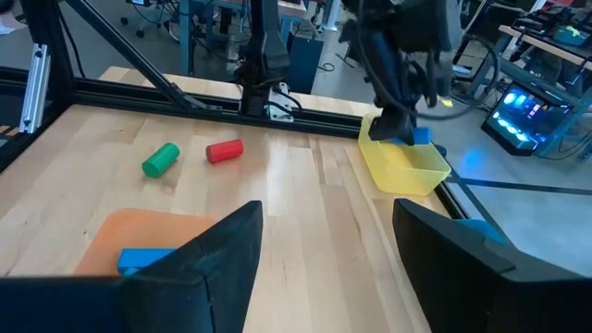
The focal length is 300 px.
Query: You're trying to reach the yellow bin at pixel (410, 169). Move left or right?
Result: right
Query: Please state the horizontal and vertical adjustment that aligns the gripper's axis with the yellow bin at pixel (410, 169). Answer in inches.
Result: 7.4 inches to the right; 5.3 inches down
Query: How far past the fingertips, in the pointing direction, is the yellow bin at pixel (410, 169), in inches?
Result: 15.2 inches
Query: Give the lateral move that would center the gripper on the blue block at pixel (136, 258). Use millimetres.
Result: 191 millimetres to the left
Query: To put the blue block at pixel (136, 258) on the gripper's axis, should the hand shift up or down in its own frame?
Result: down
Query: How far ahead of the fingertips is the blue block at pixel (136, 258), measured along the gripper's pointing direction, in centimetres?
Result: 18.4 centimetres
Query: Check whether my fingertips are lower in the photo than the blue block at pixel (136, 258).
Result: no
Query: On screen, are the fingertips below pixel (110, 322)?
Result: no
